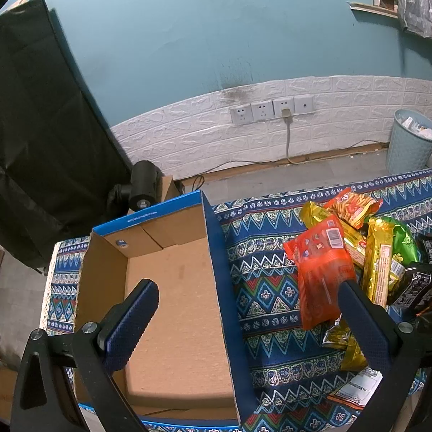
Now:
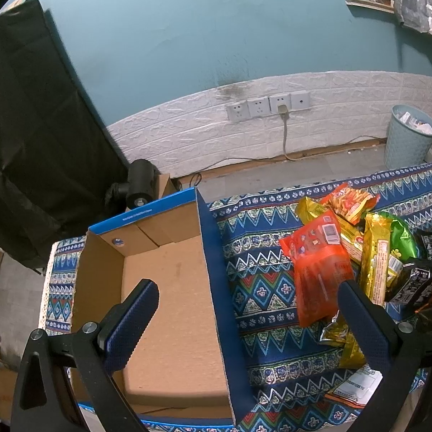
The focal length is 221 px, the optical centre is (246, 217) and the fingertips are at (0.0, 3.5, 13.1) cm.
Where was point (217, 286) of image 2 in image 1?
[222, 288]
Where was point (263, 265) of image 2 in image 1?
[267, 268]
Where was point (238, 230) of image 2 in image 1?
[243, 233]
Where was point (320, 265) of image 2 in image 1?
[323, 269]
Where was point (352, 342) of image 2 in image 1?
[354, 345]
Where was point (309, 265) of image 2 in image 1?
[313, 269]
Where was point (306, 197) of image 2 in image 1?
[310, 202]
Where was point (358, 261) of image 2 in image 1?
[360, 265]
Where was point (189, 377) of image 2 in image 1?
[192, 378]
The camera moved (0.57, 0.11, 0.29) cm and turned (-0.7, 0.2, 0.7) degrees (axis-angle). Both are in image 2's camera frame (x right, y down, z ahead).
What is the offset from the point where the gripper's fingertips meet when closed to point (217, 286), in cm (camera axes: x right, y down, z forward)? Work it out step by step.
Same point in image 1: (222, 288)
Lens distortion: small
Without the rotation = (222, 288) rotated by (0.7, -0.2, -0.7) degrees = (222, 285)
Disparity in x = 222 - 217 = 5 px, too small to triangulate
Depth by eye ≈ 25.1 cm
Right of the camera ≈ -3.4 cm
Down from the camera ≈ 8.2 cm
From the fingertips = (right, down, depth) - fingertips = (-3.4, 8.2, 25.1) - (0.0, 3.5, 13.1) = (-3.4, 4.7, 12.0) cm
Between the fingers? no
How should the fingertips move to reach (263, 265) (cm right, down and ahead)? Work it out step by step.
Same point in image 1: (267, 268)
Lens distortion: small
Without the rotation = (267, 268) rotated by (0.7, -0.2, -0.7) degrees = (267, 265)
Disparity in x = 267 - 263 = 4 px, too small to triangulate
Depth by eye ≈ 32.9 cm
Right of the camera ≈ 2.5 cm
Down from the camera ≈ 7.3 cm
From the fingertips = (right, down, depth) - fingertips = (2.5, 7.3, 32.9) - (0.0, 3.5, 13.1) = (2.5, 3.8, 19.8) cm
Between the fingers? no
